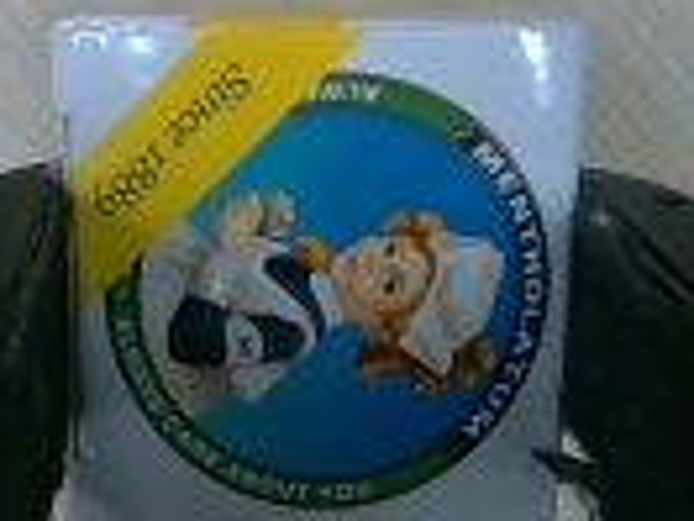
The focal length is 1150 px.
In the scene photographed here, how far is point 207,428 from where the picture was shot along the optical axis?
0.313 ft

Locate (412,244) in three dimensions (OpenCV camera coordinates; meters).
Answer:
(0.005, -0.001, 0.094)

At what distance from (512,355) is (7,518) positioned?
0.04 meters

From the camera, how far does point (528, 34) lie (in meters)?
0.09

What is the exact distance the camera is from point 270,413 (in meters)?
0.10

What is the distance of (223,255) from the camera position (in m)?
0.09

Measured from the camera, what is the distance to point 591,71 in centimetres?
15.9

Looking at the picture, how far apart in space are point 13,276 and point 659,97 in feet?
0.35

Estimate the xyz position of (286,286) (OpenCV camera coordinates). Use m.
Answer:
(-0.005, 0.002, 0.093)

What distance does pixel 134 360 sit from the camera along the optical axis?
0.09m

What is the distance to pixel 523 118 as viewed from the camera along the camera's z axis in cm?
9.3

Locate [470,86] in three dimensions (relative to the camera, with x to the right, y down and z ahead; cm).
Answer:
(0.9, -1.4, 9.2)

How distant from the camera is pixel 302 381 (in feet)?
0.31

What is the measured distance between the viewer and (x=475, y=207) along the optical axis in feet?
0.31

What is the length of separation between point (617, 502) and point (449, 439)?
0.01m
